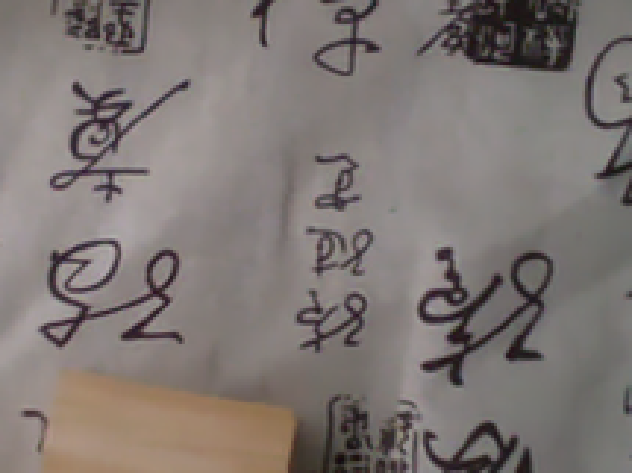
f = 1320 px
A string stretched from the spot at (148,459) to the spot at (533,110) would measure 15.4 centimeters.
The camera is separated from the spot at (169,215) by 37.8 centimeters.
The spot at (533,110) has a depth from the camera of 38.9 centimeters.
